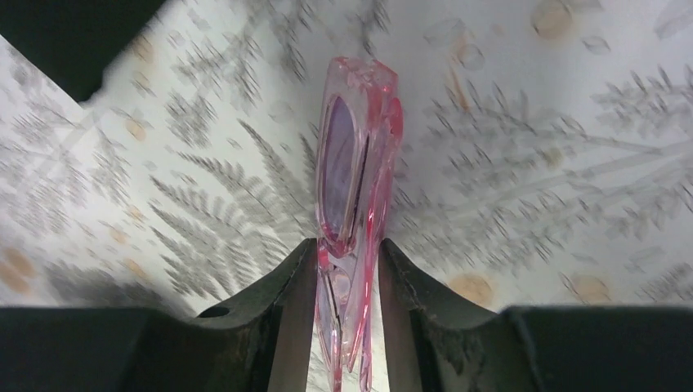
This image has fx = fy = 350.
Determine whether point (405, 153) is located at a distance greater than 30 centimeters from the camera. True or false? false
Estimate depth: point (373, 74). 11.9 centimeters
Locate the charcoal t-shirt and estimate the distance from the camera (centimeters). not visible
